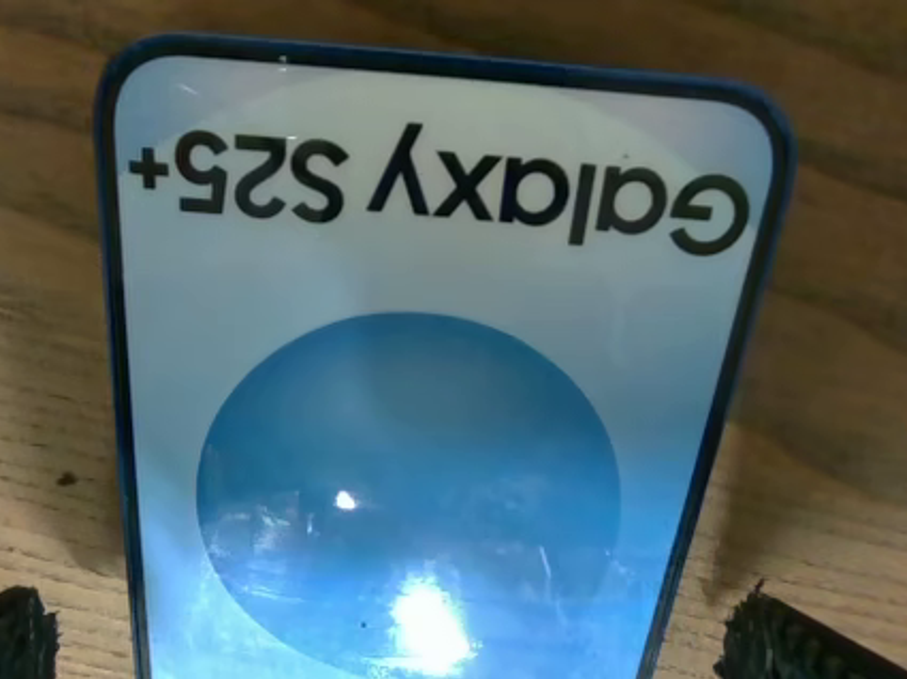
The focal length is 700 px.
how much to nudge the hand left or right for the slim blue-screened black-framed smartphone at pixel (432, 430)
Answer: 0.6 cm right.
The slim blue-screened black-framed smartphone at pixel (432, 430): how far above or below the gripper axis, as the wrist camera sees it?
[a] 2.9 cm up [b] 2.9 cm down
Answer: a
Can you tell how far the slim blue-screened black-framed smartphone at pixel (432, 430) is from the camera?
[a] 27.1 cm [b] 15.3 cm [c] 4.9 cm [d] 8.6 cm
Answer: d
